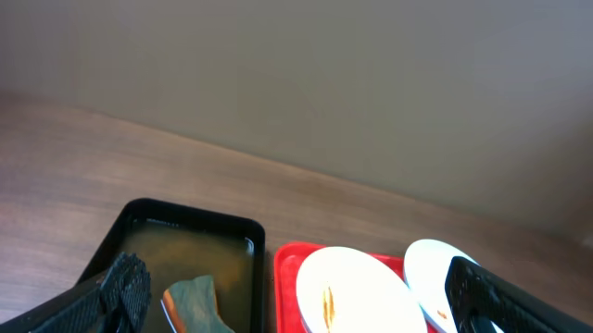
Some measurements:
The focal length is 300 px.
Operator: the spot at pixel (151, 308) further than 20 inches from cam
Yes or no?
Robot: No.
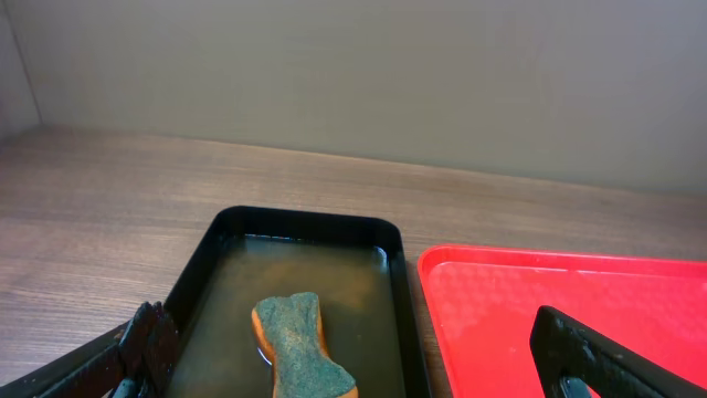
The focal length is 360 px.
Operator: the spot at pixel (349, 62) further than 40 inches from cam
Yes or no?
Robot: No.
